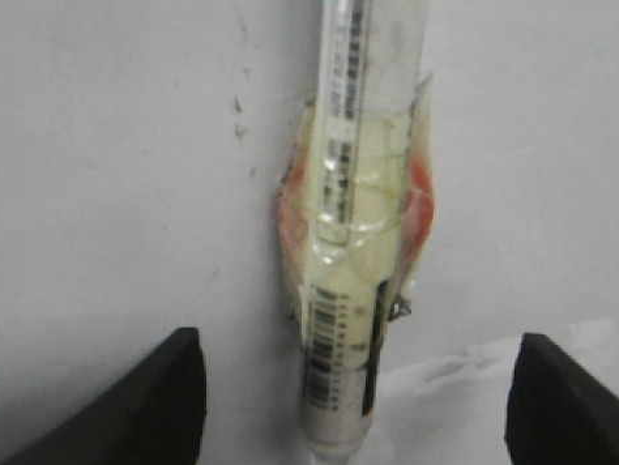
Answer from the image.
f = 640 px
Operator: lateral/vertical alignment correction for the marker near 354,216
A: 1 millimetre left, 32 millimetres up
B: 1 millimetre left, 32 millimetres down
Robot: A
